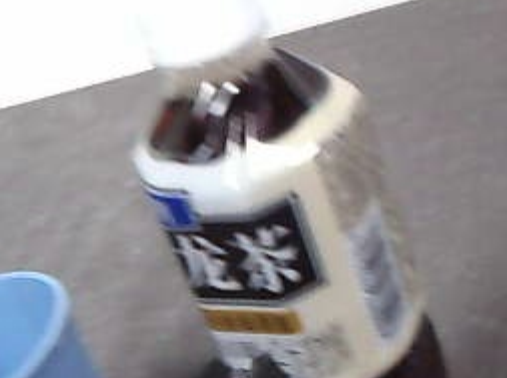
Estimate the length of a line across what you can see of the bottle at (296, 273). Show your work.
Actual size ~ 5.7 cm
Endpoints: (196, 305), (402, 240)
Apparent size = sqrt((402 - 196)**2 + (305 - 240)**2) = 216 px
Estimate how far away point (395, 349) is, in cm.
24.1
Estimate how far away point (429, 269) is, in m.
0.429
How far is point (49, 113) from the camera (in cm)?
77.8
